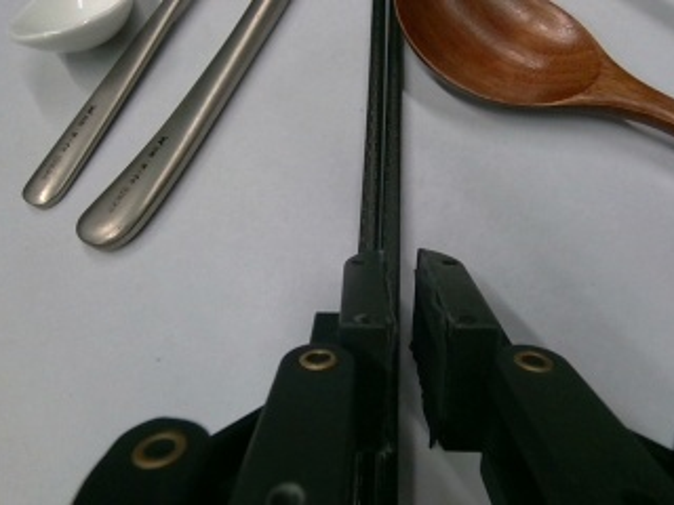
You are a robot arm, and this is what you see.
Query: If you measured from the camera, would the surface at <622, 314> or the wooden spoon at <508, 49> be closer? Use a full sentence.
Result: For the surface at <622, 314> versus the wooden spoon at <508, 49>, closer to the camera is the surface at <622, 314>.
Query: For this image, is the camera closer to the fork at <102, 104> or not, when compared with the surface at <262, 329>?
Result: no
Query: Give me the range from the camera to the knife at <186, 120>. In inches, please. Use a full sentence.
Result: The knife at <186, 120> has a depth from the camera of 6 in.
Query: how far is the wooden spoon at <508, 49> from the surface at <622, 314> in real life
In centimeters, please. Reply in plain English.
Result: Straight-line distance, the surface at <622, 314> to the wooden spoon at <508, 49>: 8 cm.
